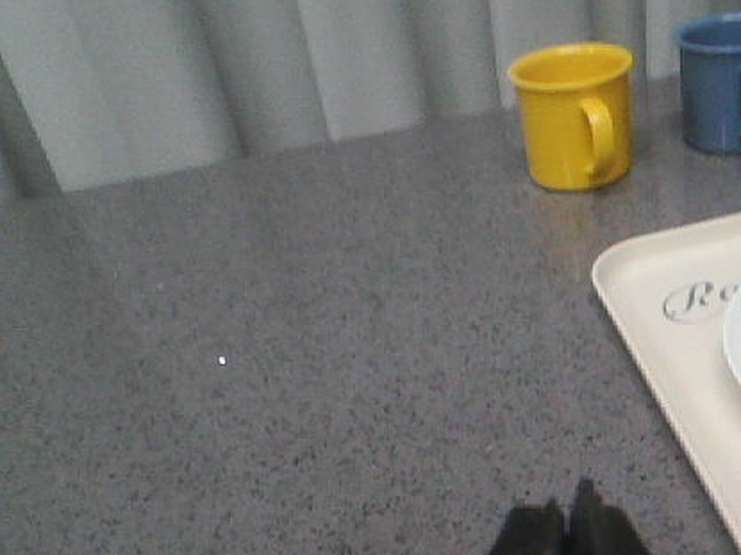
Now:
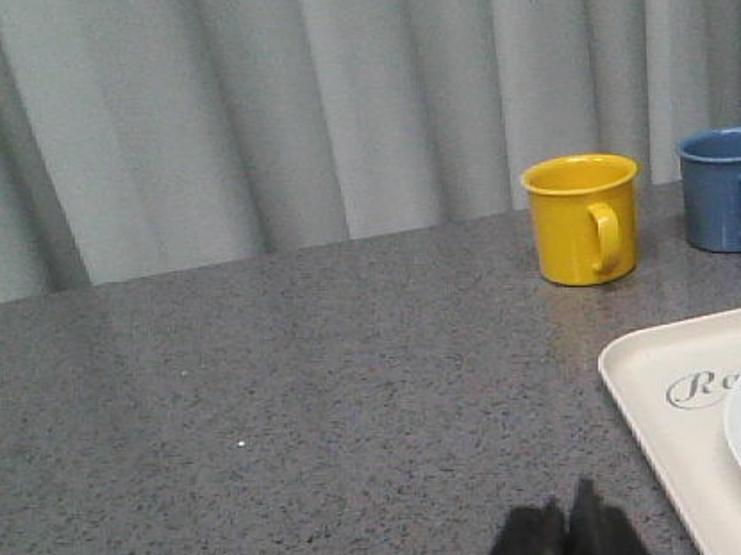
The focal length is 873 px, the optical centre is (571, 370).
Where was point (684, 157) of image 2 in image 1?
[683, 47]
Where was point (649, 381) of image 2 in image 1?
[644, 292]
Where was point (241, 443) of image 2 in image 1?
[222, 360]
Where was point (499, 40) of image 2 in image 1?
out of view
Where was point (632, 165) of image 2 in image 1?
[627, 56]
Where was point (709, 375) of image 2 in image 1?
[707, 286]
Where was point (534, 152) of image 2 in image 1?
[523, 42]
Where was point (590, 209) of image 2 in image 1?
[582, 106]
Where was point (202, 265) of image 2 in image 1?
[176, 169]
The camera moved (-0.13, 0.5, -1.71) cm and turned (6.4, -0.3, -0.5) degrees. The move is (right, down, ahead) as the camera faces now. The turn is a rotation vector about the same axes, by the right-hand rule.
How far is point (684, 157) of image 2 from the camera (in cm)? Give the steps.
Match in image 1: (683, 47)
Lens distortion: small
With the camera's turn undone = (683, 47) rotated by (-6.4, 0.3, 0.5) degrees = (686, 155)
Parallax in x = 686 - 684 = 2 px, too small to triangulate
Depth ~ 60.6 cm
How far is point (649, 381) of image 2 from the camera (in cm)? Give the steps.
Match in image 1: (644, 292)
Lens distortion: small
With the camera's turn undone = (644, 292) rotated by (-6.4, 0.3, 0.5) degrees = (649, 390)
Parallax in y = 390 - 381 = 9 px, too small to triangulate
Depth ~ 47.0 cm
